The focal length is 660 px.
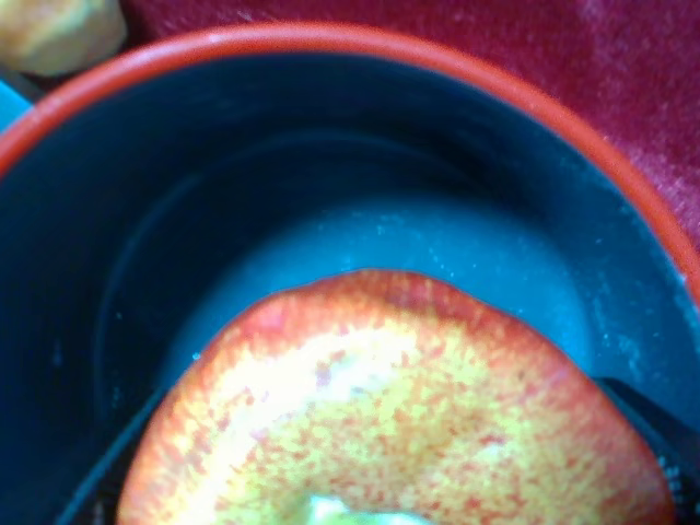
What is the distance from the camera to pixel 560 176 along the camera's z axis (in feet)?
0.391

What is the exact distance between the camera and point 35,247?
13.2cm

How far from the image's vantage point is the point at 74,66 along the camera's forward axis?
0.547 feet

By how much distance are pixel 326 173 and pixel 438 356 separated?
99mm

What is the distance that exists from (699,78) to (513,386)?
12.2 cm

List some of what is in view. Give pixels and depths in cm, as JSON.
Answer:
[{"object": "apple", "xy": [394, 416], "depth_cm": 7.9}]

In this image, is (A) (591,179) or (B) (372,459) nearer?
(B) (372,459)

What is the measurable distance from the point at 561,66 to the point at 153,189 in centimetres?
10.4

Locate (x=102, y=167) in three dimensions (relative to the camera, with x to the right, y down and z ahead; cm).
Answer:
(-4.9, -2.0, 13.2)

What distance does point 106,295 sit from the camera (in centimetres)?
17.0

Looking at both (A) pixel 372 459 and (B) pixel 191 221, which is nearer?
(A) pixel 372 459

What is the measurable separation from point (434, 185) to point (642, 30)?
6.2cm

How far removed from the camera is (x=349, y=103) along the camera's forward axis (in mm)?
139

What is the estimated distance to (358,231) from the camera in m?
0.172

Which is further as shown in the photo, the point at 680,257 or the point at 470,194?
the point at 470,194

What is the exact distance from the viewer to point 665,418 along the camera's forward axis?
0.343 ft

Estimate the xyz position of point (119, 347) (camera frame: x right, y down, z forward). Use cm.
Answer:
(-6.0, 2.1, 17.5)

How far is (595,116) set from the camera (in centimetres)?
16.4
